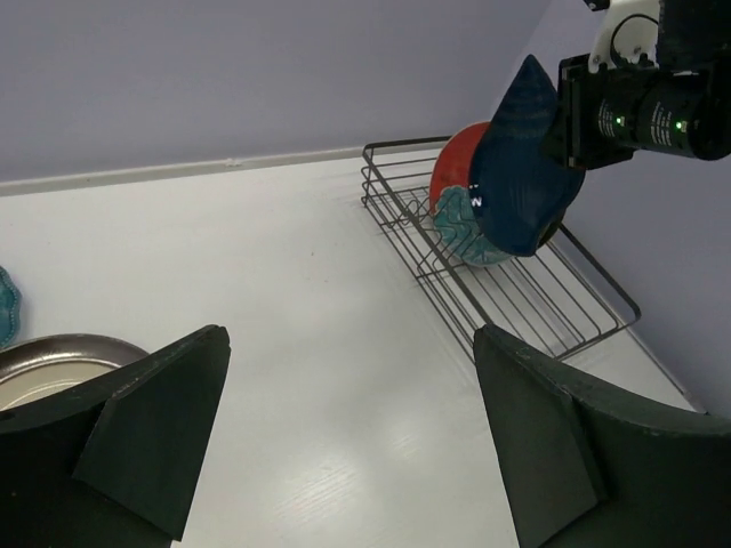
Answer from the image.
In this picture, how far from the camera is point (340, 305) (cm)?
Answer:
60.3 centimeters.
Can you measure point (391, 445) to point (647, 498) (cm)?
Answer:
46.9 centimeters.
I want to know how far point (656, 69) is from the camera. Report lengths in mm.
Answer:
343 millimeters.
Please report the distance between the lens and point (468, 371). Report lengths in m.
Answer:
0.597 meters.
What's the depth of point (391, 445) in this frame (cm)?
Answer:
50.3 centimeters.
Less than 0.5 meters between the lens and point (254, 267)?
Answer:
No.
